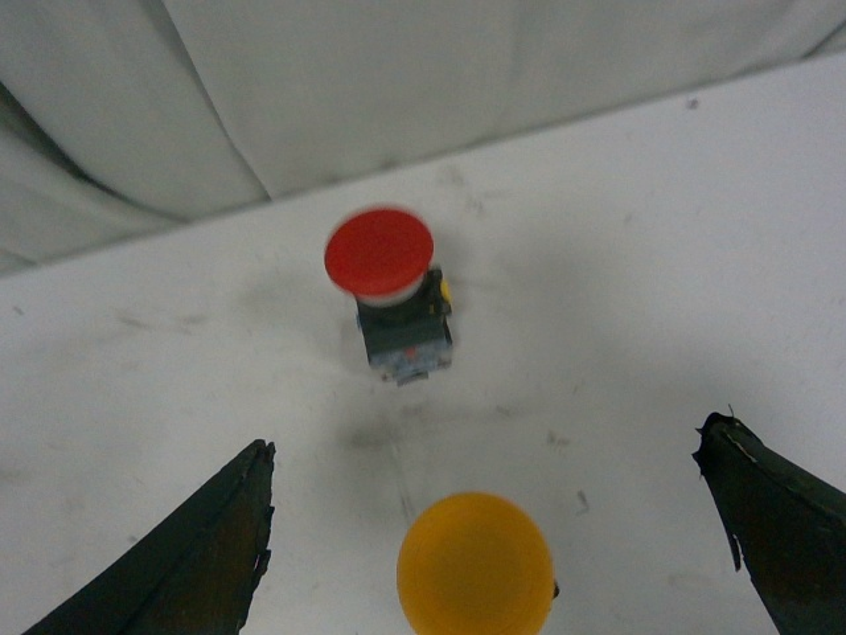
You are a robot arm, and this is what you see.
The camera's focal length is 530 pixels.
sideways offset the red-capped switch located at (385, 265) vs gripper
Looks like 21mm left.

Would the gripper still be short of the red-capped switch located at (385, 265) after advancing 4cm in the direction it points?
Yep.

